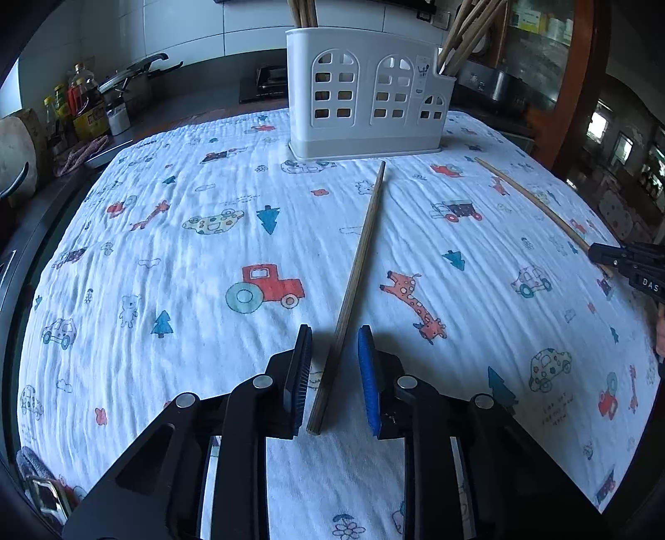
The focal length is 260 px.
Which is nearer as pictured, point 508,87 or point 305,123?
point 305,123

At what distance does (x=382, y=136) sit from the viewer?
25.1 cm

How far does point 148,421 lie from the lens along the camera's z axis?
0.088 meters

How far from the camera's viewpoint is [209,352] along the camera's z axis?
118 mm

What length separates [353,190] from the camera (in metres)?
0.214

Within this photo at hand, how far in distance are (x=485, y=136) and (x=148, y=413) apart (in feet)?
1.991

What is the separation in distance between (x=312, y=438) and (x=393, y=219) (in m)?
0.158

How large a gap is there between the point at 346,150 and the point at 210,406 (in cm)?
25.9

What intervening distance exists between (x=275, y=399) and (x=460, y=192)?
243 millimetres

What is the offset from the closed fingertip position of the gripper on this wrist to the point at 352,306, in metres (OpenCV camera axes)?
(0.009, -0.014, 0.011)

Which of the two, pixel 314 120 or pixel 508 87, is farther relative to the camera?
pixel 508 87

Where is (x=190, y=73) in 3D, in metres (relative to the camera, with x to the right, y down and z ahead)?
(-0.555, -0.747, 0.644)

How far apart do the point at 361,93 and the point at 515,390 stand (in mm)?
272

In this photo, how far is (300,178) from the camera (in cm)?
22.6

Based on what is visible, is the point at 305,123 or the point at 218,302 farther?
the point at 305,123

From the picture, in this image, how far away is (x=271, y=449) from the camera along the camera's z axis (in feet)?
0.299

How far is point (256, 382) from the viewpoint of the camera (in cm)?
7.6

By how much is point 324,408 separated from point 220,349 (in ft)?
0.200

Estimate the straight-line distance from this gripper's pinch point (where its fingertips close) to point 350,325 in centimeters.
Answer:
1.0

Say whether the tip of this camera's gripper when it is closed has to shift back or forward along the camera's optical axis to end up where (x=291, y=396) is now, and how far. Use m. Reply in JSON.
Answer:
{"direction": "back", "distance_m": 0.057}

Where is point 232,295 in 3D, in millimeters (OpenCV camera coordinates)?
(-61, 16, 142)

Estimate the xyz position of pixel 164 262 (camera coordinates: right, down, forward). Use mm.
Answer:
(-123, -4, 155)

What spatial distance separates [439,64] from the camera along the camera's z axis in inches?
7.59

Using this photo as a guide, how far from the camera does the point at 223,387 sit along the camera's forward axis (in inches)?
4.23

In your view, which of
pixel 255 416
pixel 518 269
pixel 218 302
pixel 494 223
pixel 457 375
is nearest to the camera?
pixel 255 416

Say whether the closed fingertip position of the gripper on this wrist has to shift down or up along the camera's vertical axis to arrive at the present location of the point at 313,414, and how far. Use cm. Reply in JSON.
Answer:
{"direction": "down", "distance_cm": 3.0}

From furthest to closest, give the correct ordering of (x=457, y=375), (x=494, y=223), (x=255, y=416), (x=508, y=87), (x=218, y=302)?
(x=508, y=87) → (x=494, y=223) → (x=218, y=302) → (x=457, y=375) → (x=255, y=416)
